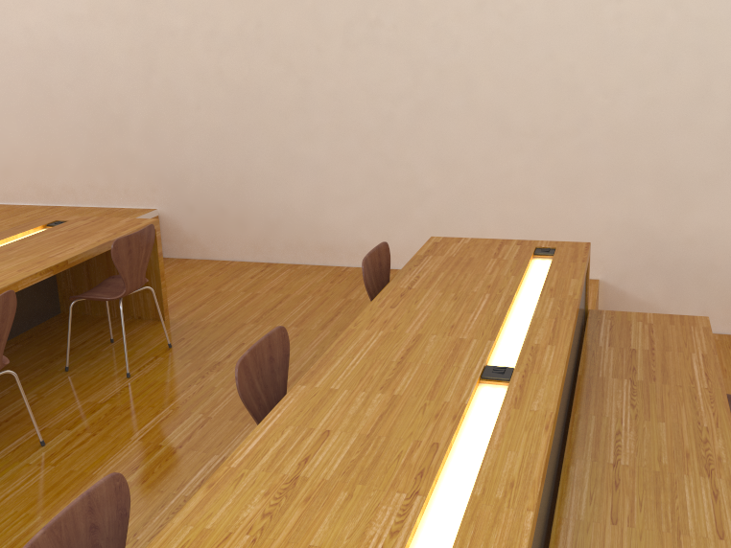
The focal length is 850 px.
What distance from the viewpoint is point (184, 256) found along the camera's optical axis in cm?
631

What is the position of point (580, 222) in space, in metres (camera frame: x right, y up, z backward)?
(1.35, 0.32, -5.39)

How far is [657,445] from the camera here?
9.07ft

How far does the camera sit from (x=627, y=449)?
2740mm

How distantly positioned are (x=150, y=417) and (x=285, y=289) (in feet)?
6.10

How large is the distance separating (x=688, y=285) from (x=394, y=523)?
4003 mm

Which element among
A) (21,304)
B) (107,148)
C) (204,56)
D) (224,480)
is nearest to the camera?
(224,480)

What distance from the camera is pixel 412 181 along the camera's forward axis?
5630 millimetres

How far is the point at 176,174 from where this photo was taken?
20.1 ft

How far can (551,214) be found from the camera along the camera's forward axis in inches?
214

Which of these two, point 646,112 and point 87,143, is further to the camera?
point 87,143

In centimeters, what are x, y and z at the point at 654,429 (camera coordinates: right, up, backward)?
(96, -52, -286)

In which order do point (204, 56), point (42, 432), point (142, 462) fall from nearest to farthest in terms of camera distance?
point (142, 462) < point (42, 432) < point (204, 56)

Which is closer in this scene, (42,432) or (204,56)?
(42,432)

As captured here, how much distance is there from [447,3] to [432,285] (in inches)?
98.3

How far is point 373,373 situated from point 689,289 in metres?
3.36

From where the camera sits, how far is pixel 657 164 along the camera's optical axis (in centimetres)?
515

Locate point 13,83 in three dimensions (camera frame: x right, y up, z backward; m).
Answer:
(-2.66, 1.44, -6.33)

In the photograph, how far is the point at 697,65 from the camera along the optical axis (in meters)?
4.94

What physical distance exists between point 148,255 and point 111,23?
96.1 inches

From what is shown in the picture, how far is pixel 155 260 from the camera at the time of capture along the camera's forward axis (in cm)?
487

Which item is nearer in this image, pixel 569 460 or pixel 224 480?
pixel 224 480

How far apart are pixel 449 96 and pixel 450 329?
110 inches
